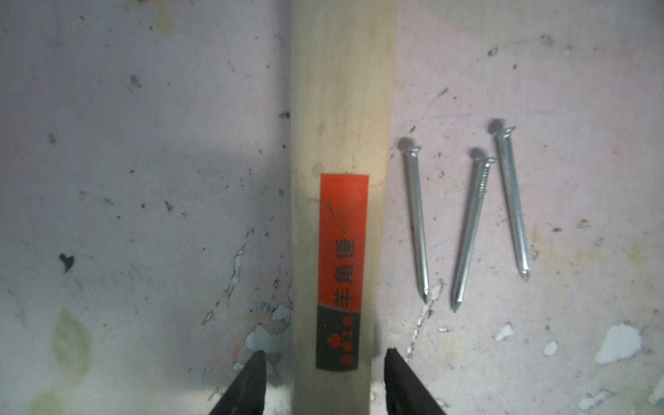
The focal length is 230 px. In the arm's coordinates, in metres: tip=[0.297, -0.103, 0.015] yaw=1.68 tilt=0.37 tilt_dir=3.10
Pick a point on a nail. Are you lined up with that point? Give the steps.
Nail: at (482, 163)
Where the gripper would land: (324, 354)
Offset right in the picture ~ 0.063 m
Offset up in the picture ~ 0.072 m
Picture right, in the arm's axes = (cos(yaw), sin(yaw)) = (cos(1.68), sin(1.68)) = (-0.109, 0.994)
Picture up, in the arm's axes = (-sin(yaw), cos(yaw)) = (-0.994, -0.109)
Move = offset right * picture right + offset up * picture up = 0.063 * (-0.109, 0.994) + 0.072 * (-0.994, -0.109) = (-0.078, 0.055) m
New position = tip + move = (0.297, -0.103) + (-0.078, 0.055) = (0.219, -0.048) m
Distance to move = sqrt((-0.078)**2 + 0.055**2) = 0.095 m
Lined up (within 0.02 m)? 0.095 >= 0.02, so no
